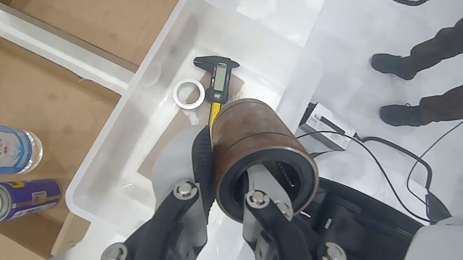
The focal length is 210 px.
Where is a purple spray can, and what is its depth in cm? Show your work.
Location: (15, 199)
Opposite edges: (11, 181), (18, 217)
Size in the image = sqrt((18 - 11)**2 + (217 - 181)**2) = 37 px
Physical size ~ 4.2 cm
Depth = focal length * physical size / size in the image = 210 * 4.2 / 37 = 23.8 cm
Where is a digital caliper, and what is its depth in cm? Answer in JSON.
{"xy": [220, 80], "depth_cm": 33.0}
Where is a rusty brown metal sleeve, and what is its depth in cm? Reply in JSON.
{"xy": [252, 139], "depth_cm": 11.1}
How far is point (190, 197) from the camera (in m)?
0.09
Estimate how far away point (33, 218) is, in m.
0.29
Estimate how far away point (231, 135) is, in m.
0.12
